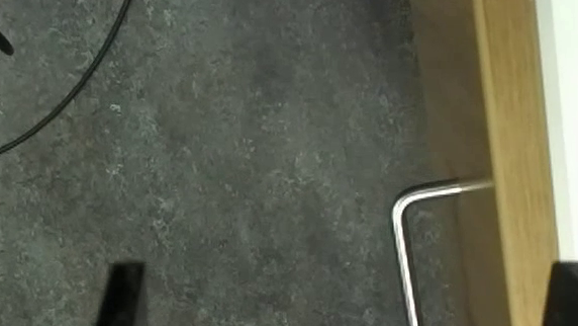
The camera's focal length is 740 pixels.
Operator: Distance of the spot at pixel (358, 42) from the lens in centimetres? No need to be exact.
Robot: 112 centimetres
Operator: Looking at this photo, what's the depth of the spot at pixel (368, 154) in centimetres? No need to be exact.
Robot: 117 centimetres
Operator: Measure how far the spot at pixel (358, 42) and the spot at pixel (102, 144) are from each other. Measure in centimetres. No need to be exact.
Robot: 43 centimetres
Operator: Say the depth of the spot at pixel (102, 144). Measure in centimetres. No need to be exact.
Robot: 119 centimetres
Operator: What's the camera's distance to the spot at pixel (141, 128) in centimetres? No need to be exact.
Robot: 117 centimetres
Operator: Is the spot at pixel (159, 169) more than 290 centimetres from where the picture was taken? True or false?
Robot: False
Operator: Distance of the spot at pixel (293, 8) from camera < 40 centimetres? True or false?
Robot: False
